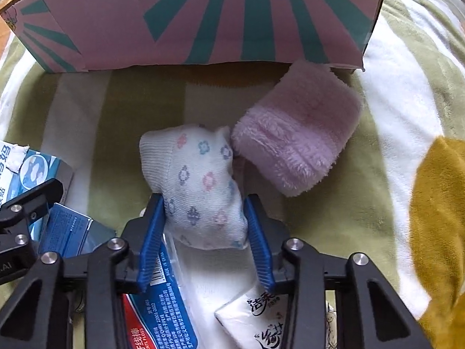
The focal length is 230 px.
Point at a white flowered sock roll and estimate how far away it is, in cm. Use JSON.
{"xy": [185, 161], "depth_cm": 11.0}
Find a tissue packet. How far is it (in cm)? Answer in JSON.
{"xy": [253, 318], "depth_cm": 8.0}
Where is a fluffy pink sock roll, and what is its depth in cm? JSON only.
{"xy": [295, 133], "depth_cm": 10.3}
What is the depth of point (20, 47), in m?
0.256
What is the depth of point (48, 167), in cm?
13.6
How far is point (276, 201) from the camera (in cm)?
12.6
